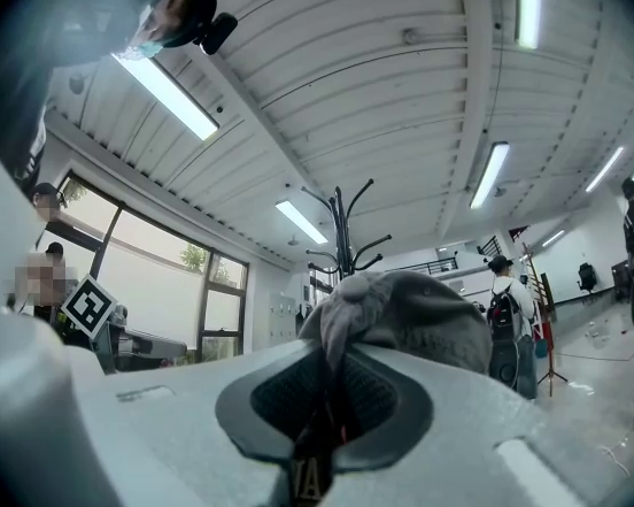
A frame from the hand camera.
Query: Is the coat stand at pixel column 345, row 229 further back in the scene than the spot at column 479, row 219?
[A] No
[B] Yes
Result: A
Query: Let me know the depth of the spot at column 443, row 220.
[A] 12.12 m
[B] 2.63 m
[C] 5.65 m
Result: B
Query: How far from the spot at column 479, row 219 is the coat stand at pixel column 345, row 229?
[A] 1.93 m
[B] 3.70 m
Result: B
